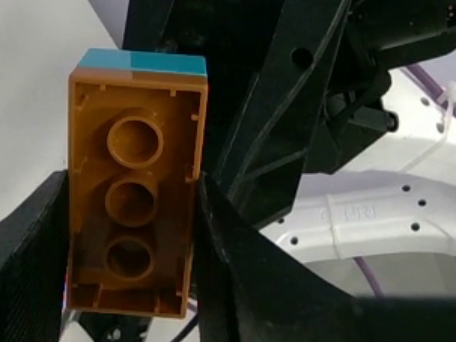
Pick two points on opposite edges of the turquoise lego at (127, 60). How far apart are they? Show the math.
Physical span ~ 3.0 cm
Endpoints: (83, 57), (205, 66)
Span in pixels = sqrt((205 - 83)**2 + (66 - 57)**2) = 122 px
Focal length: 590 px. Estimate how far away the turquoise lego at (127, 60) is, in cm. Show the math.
Distance from the camera = focal length * physical span / span in pixels = 590 * 3.0 / 122 = 14.5 cm
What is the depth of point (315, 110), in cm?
20.7
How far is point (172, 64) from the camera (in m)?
0.145
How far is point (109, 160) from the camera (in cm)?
13.8
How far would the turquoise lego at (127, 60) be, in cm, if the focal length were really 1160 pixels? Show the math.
Distance from the camera = focal length * physical span / span in pixels = 1160 * 3.0 / 122 = 28.5 cm
